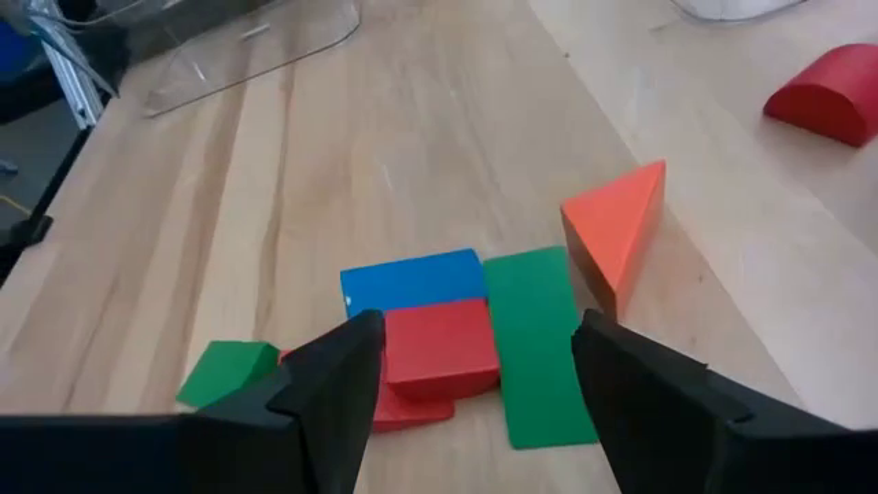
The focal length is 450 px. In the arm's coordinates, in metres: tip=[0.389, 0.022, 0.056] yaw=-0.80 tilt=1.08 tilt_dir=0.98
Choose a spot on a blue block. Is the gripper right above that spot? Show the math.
Blue block: pixel (413, 280)
Going straight down, the gripper lands at: (530, 399)
Error right in the picture ≈ -0.040 m
Error up in the picture ≈ 0.052 m
Picture right, in the arm's axes = (cos(yaw), sin(yaw)) = (cos(-0.80), sin(-0.80)) = (0.697, -0.717)
Picture up, in the arm's axes = (-sin(yaw), cos(yaw)) = (0.717, 0.697)
Move = error right × picture right + error up × picture up = -0.040 × (0.697, -0.717) + 0.052 × (0.717, 0.697) = (0.009, 0.065) m
New position = tip + move = (0.389, 0.022) + (0.009, 0.065) = (0.398, 0.087) m
Distance to move = √(0.009² + 0.065²) = 0.066 m
Lined up (within 0.02 m)? 0.066 ≥ 0.02, so no
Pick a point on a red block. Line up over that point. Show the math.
Red block: pixel (436, 345)
Going straight down, the gripper lands at: (530, 399)
Error right in the picture ≈ -0.027 m
Error up in the picture ≈ 0.018 m
Picture right, in the arm's axes = (cos(yaw), sin(yaw)) = (cos(-0.80), sin(-0.80)) = (0.697, -0.717)
Picture up, in the arm's axes = (-sin(yaw), cos(yaw)) = (0.717, 0.697)
Move = error right × picture right + error up × picture up = -0.027 × (0.697, -0.717) + 0.018 × (0.717, 0.697) = (-0.006, 0.032) m
New position = tip + move = (0.389, 0.022) + (-0.006, 0.032) = (0.383, 0.054) m
Distance to move = √((-0.006)² + 0.032²) = 0.033 m
Lined up before the move (within 0.02 m)? 0.033 ≥ 0.02, so no
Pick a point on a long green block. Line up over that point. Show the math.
Long green block: pixel (538, 345)
Going straight down, the gripper lands at: (530, 399)
Error right in the picture ≈ 0.006 m
Error up in the picture ≈ 0.016 m
Picture right, in the arm's axes = (cos(yaw), sin(yaw)) = (cos(-0.80), sin(-0.80)) = (0.697, -0.717)
Picture up, in the arm's axes = (-sin(yaw), cos(yaw)) = (0.717, 0.697)
Move = error right × picture right + error up × picture up = 0.006 × (0.697, -0.717) + 0.016 × (0.717, 0.697) = (0.016, 0.007) m
New position = tip + move = (0.389, 0.022) + (0.016, 0.007) = (0.405, 0.029) m
Distance to move = √(0.016² + 0.007²) = 0.017 m
Lined up before the move (within 0.02 m)? 0.017 < 0.02, so yes
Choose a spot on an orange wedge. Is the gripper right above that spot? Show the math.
Orange wedge: pixel (618, 227)
Going straight down, the gripper lands at: (530, 399)
Error right in the picture ≈ 0.041 m
Error up in the picture ≈ 0.048 m
Picture right, in the arm's axes = (cos(yaw), sin(yaw)) = (cos(-0.80), sin(-0.80)) = (0.697, -0.717)
Picture up, in the arm's axes = (-sin(yaw), cos(yaw)) = (0.717, 0.697)
Move = error right × picture right + error up × picture up = 0.041 × (0.697, -0.717) + 0.048 × (0.717, 0.697) = (0.063, 0.004) m
New position = tip + move = (0.389, 0.022) + (0.063, 0.004) = (0.452, 0.026) m
Distance to move = √(0.063² + 0.004²) = 0.063 m
Lined up (within 0.02 m)? 0.063 ≥ 0.02, so no
